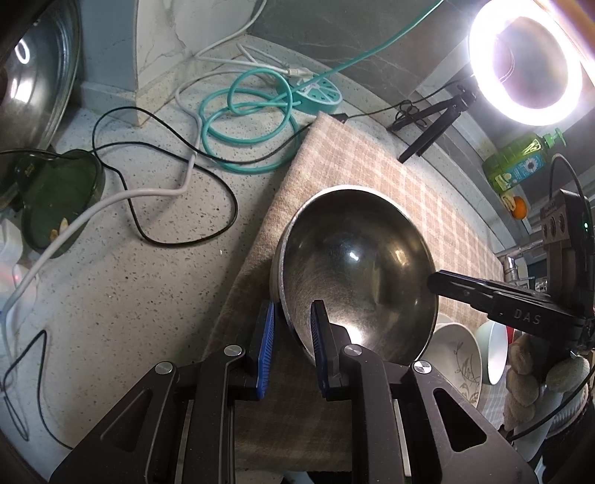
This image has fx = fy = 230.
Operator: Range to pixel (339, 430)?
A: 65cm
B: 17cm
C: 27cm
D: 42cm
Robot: B
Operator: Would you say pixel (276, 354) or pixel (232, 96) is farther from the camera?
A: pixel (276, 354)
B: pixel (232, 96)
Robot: B
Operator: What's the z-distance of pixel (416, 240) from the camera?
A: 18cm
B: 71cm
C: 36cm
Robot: A
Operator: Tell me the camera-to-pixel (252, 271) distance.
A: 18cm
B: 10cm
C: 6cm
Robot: A
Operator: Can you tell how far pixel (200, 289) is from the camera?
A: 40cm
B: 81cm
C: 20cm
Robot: C
